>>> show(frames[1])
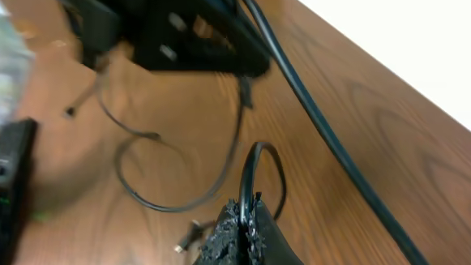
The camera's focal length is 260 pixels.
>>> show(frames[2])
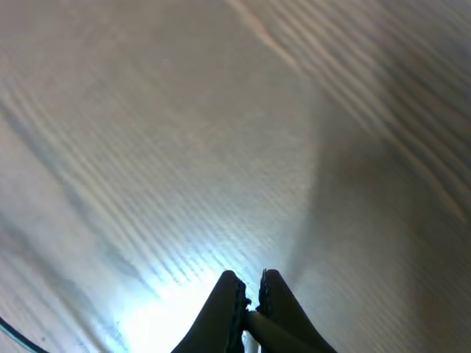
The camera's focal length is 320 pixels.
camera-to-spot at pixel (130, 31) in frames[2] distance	264 mm
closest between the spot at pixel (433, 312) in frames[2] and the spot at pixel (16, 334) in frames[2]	the spot at pixel (433, 312) in frames[2]
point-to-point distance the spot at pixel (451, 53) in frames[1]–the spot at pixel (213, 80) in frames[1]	432 mm
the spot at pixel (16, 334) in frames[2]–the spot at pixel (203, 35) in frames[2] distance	272 mm
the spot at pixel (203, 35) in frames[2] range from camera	253 mm
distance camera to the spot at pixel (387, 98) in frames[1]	496 mm
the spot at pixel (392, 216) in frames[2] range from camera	214 mm
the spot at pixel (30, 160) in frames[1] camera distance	480 mm
